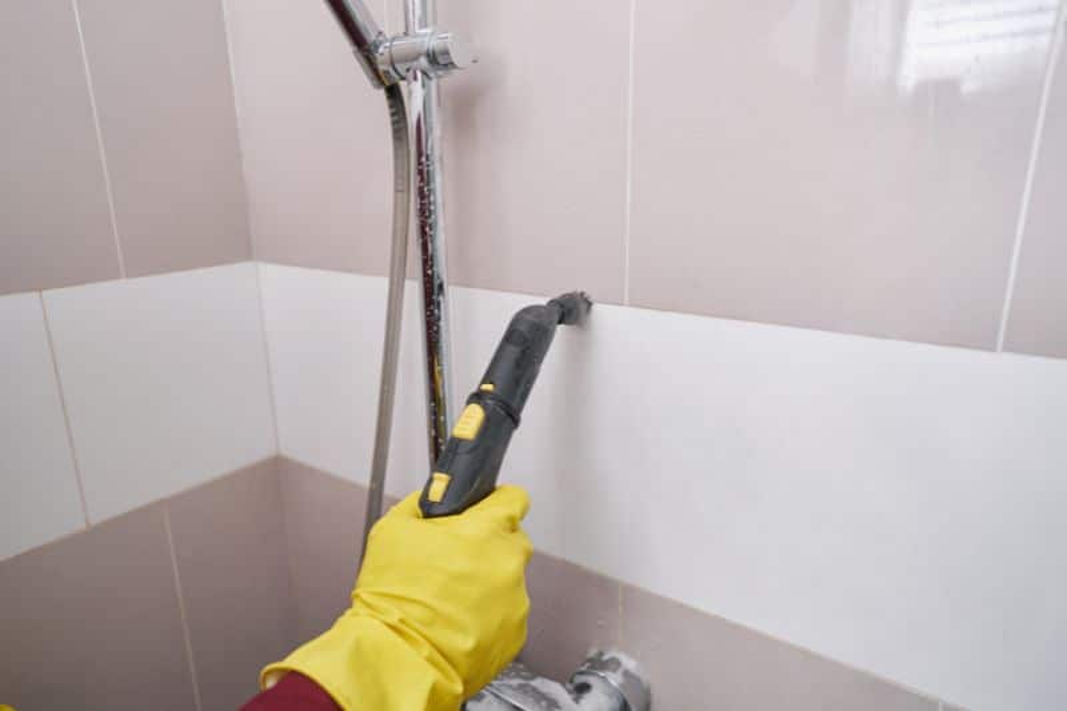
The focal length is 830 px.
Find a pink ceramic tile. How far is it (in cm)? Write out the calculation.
Position in the image: (234, 582)
Edges: (234, 472), (236, 707)
Size in pixels = sqrt((236 - 234)^2 + (707 - 472)^2) = 235 px
Physical size ≈ 26.1 cm
Distance = focal length * physical size / size in pixels = 830 * 26.1 / 235 = 92.2 cm
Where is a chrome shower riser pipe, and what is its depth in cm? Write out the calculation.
Position in the image: (431, 248)
Edges: (419, 0), (435, 460)
Size in pixels = sqrt((435 - 419)^2 + (460 - 0)^2) = 460 px
Physical size ≈ 36.8 cm
Distance = focal length * physical size / size in pixels = 830 * 36.8 / 460 = 66.4 cm
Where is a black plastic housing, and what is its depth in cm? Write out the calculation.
Position in the image: (499, 404)
Edges: (435, 516), (574, 292)
Size in pixels = sqrt((574 - 435)^2 + (516 - 292)^2) = 264 px
Physical size ≈ 18.7 cm
Distance = focal length * physical size / size in pixels = 830 * 18.7 / 264 = 58.8 cm
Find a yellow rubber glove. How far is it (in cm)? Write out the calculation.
Position in the image: (426, 610)
Edges: (335, 698), (527, 508)
Size in pixels = sqrt((527 - 335)^2 + (698 - 508)^2) = 270 px
Physical size ≈ 18.2 cm
Distance = focal length * physical size / size in pixels = 830 * 18.2 / 270 = 55.9 cm
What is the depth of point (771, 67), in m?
0.554
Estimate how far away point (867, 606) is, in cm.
59.0
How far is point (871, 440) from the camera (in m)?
0.566
